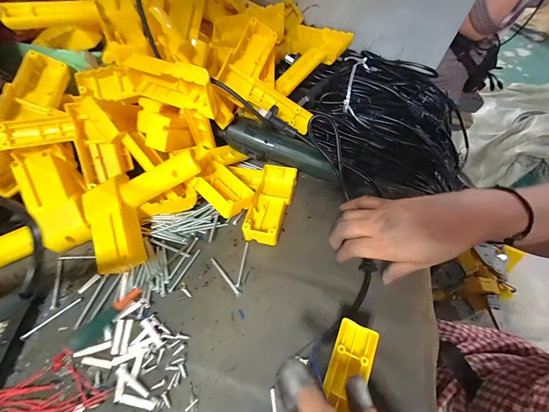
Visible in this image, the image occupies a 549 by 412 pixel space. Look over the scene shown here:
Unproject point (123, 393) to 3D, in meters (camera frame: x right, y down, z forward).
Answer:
(-0.138, 0.172, 0.231)

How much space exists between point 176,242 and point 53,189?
15.1 cm

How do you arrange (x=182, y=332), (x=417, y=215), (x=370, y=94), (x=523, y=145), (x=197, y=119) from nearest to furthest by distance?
(x=417, y=215)
(x=182, y=332)
(x=197, y=119)
(x=370, y=94)
(x=523, y=145)

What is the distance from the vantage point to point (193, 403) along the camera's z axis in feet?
0.75

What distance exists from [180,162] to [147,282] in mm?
140

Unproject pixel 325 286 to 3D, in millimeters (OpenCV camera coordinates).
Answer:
(59, 94, 293)

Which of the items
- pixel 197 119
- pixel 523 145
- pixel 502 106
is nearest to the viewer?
pixel 197 119

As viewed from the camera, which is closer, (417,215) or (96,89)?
(417,215)

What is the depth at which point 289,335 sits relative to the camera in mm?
260

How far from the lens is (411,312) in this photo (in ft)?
0.92

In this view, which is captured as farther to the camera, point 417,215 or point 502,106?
point 502,106

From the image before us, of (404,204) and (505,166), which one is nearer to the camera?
(404,204)

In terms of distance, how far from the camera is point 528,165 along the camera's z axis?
122.8cm

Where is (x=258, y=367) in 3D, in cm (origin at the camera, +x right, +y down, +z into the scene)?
(-1.6, 15.7, 24.5)

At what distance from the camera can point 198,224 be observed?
325mm

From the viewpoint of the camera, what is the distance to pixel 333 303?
0.28m

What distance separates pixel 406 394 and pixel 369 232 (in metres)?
0.15

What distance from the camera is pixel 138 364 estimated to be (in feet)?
0.80

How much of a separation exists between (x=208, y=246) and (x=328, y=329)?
0.554ft

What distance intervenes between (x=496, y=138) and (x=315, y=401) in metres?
1.61

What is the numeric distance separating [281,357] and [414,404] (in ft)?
0.41

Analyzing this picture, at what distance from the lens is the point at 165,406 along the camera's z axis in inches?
8.92

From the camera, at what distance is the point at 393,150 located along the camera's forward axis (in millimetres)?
408
